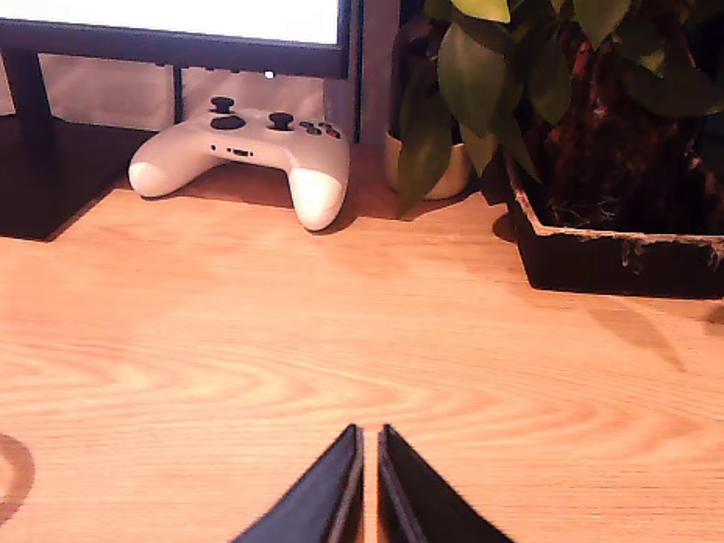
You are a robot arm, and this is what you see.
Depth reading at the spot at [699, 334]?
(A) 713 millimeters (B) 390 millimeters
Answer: B
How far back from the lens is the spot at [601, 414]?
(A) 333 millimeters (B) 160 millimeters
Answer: A
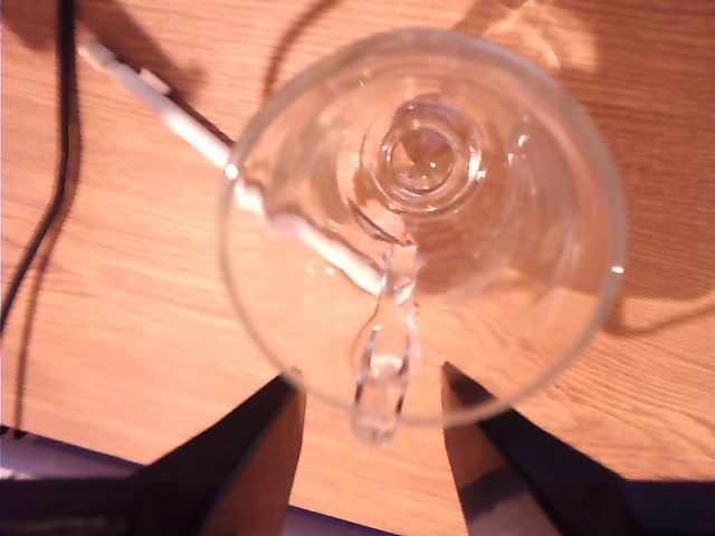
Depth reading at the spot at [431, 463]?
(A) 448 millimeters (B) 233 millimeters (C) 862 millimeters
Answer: B
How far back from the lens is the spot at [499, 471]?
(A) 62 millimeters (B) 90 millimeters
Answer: B
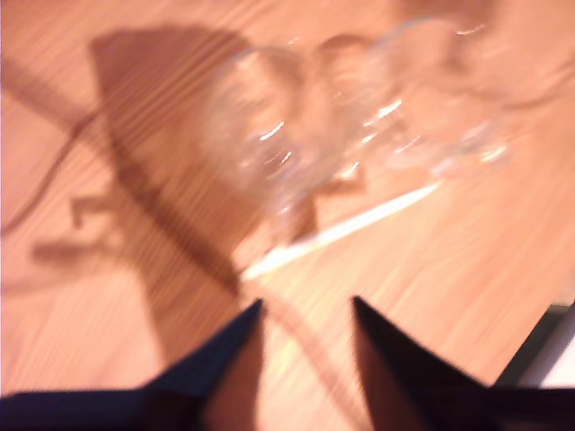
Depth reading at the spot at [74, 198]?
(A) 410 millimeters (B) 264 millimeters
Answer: B
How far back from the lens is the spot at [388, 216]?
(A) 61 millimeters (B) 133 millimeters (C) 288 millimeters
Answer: C
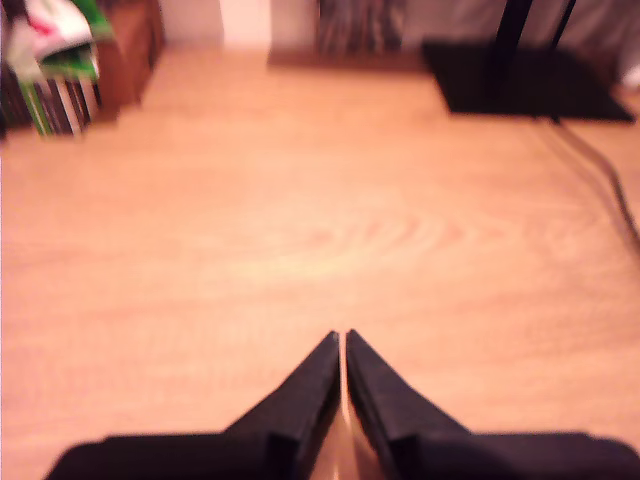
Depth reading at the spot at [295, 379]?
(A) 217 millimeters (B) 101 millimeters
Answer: B
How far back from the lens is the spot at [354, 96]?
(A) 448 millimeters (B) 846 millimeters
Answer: A
